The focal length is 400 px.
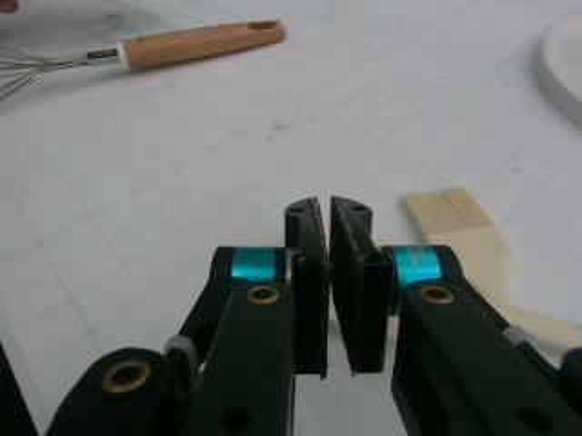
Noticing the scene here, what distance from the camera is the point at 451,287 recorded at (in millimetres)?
71

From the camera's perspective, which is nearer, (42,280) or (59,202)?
(42,280)

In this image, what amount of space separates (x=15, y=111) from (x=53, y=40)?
4.27 inches

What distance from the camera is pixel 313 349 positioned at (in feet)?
0.26

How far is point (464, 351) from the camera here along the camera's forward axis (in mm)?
56

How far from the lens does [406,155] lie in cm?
21.0

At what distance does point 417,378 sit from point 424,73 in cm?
24.5

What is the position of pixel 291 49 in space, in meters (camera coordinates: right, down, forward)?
(0.001, -0.126, 0.296)

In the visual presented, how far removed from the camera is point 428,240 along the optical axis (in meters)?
0.16

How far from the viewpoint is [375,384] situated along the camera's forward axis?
13.2 cm

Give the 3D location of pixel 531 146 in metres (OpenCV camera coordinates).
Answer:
(0.128, -0.038, 0.212)

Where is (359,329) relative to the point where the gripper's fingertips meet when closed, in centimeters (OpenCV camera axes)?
(0.6, 1.6, -3.5)

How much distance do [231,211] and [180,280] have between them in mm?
42

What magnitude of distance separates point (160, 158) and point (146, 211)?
4.0 cm

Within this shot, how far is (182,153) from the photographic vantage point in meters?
0.22

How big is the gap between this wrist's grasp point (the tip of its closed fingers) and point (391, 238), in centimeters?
7.1

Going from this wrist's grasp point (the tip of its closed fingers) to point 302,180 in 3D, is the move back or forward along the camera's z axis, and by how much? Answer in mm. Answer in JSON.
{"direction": "forward", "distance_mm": 87}

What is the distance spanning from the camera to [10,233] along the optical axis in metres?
0.18

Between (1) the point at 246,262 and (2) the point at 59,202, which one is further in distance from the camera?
(2) the point at 59,202

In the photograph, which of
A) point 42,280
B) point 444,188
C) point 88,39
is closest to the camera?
point 42,280

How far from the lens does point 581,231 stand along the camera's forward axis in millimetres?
173

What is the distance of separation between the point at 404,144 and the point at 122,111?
174mm

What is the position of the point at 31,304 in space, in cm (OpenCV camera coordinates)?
(-10.5, 3.5, 15.7)

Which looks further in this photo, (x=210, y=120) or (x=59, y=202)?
(x=210, y=120)

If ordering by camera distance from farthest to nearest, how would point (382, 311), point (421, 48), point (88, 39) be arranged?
point (88, 39)
point (421, 48)
point (382, 311)

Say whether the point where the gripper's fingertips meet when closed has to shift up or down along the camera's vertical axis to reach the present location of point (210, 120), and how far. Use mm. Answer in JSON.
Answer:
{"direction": "up", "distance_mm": 65}

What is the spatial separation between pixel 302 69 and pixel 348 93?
43 mm
